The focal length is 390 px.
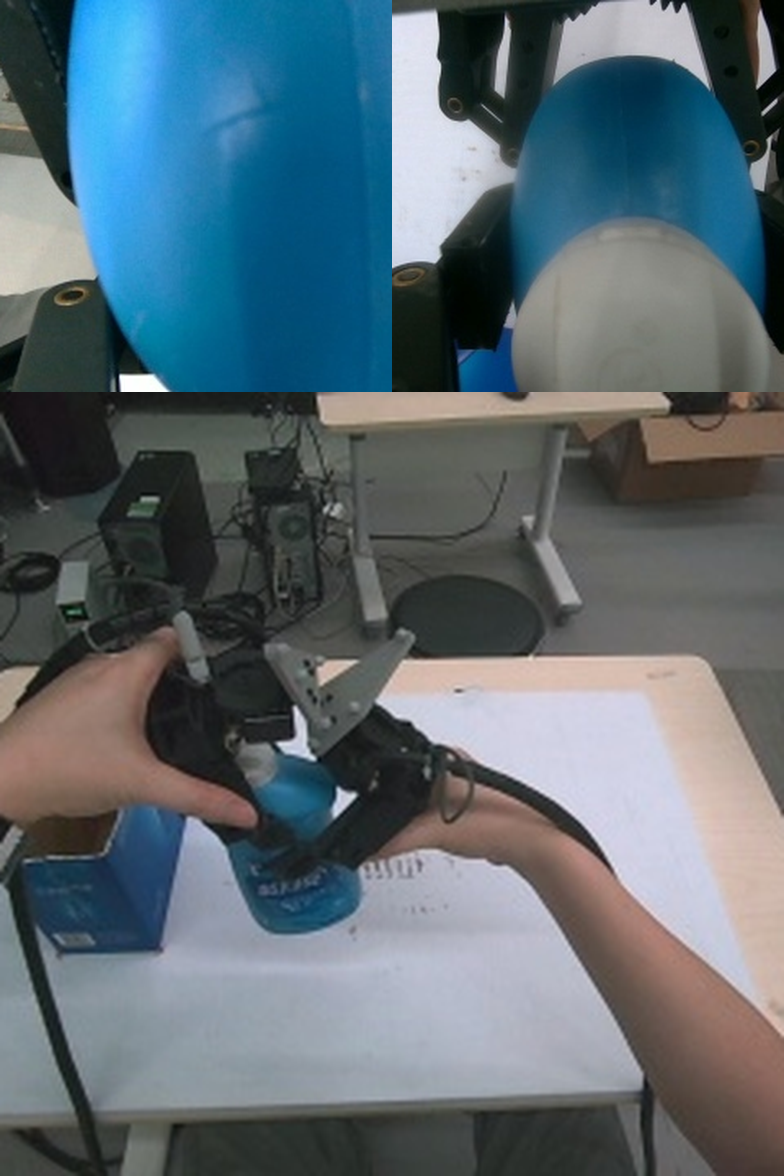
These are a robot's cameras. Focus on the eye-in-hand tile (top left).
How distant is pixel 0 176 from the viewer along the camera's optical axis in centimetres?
138.4

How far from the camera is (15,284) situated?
3.724 feet

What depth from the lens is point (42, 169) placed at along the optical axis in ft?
4.545

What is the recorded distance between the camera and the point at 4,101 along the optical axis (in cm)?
157.7

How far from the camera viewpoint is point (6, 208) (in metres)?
1.297

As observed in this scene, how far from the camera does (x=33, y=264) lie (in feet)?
3.819

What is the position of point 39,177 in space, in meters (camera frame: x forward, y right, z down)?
(1.356, -0.507, -0.059)

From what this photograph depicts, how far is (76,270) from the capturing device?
112.9 cm

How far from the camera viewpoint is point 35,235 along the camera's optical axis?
122.1cm

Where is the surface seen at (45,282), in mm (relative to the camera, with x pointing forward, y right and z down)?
(1123, -404, 237)

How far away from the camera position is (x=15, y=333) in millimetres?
415
